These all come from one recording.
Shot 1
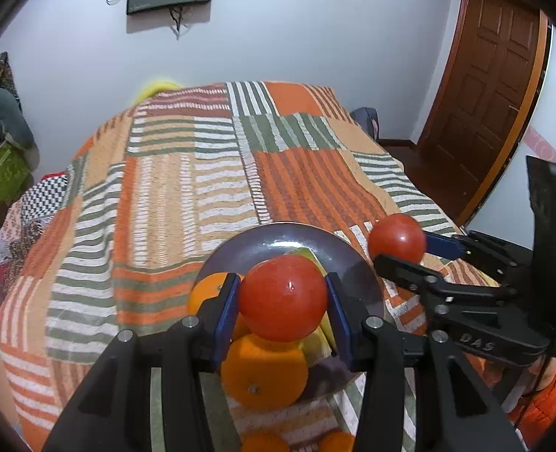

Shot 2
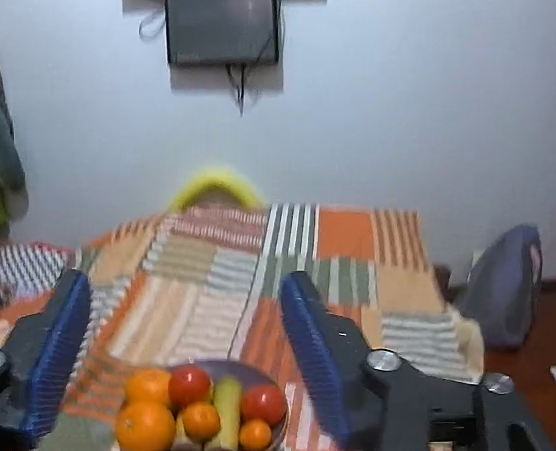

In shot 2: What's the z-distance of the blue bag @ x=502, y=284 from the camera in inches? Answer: 54.5 inches
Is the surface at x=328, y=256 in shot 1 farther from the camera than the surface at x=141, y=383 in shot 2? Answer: no
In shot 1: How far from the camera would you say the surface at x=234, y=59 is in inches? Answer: 36.4 inches
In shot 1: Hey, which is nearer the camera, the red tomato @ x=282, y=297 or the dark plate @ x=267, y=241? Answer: the red tomato
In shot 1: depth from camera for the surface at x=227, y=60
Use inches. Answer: 36.1 inches
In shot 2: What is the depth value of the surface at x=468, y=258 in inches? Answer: 64.7 inches
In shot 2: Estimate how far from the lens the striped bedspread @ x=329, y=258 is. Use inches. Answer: 30.2 inches
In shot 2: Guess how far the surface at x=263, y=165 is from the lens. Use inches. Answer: 60.2 inches
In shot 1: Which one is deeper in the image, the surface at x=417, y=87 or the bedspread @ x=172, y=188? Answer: the surface at x=417, y=87
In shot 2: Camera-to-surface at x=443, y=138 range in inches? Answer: 57.8 inches
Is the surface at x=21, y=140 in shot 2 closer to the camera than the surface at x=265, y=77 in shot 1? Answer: no
